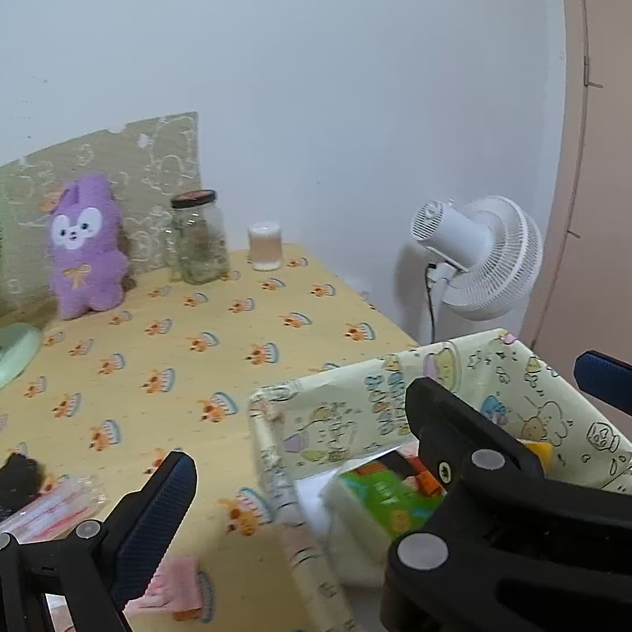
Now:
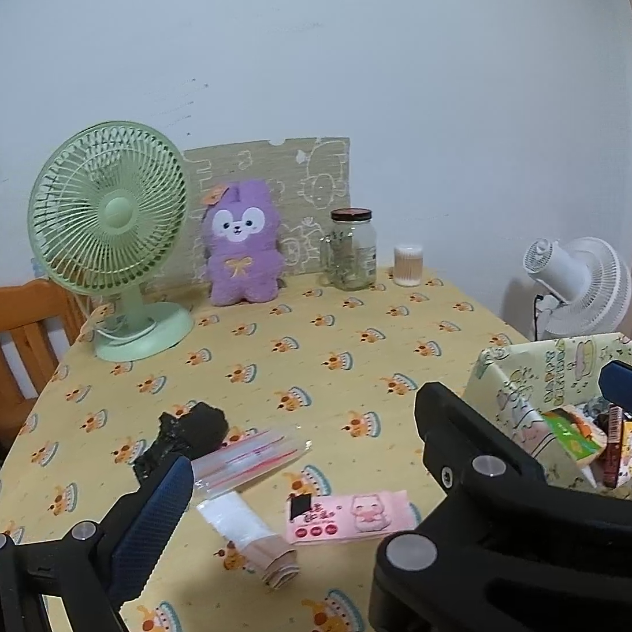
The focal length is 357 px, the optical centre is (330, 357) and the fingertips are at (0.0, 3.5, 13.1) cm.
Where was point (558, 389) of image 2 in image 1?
[401, 416]
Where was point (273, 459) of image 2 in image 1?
[65, 518]
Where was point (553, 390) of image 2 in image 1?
[392, 419]
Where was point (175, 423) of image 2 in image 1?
out of view
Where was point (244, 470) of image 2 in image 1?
[40, 533]
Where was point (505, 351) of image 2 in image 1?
[294, 386]
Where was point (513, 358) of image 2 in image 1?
[309, 395]
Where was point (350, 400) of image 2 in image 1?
[159, 433]
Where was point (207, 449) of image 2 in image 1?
[21, 503]
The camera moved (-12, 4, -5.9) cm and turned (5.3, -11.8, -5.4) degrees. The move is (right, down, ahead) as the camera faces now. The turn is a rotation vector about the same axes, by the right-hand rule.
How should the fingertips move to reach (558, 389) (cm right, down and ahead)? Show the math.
Same point in image 1: (401, 416)
Lens distortion: too large to triangulate
Estimated depth: about 28.3 cm
Right of the camera: about 21.3 cm
Down from the camera: about 3.0 cm
Offset = (right, down, depth) - fingertips = (21.3, 3.0, 28.3) - (0.0, 3.5, 13.1) = (21.3, -0.5, 15.2) cm
Is that point where the fingertips would close? no
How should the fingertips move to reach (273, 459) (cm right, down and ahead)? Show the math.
Same point in image 1: (65, 518)
Lens distortion: too large to triangulate
Estimated depth: about 27.3 cm
Right of the camera: about -4.5 cm
Down from the camera: about 8.1 cm
Offset = (right, down, depth) - fingertips = (-4.5, 8.1, 27.3) - (0.0, 3.5, 13.1) = (-4.5, 4.6, 14.2) cm
Is that point where the fingertips would close? no
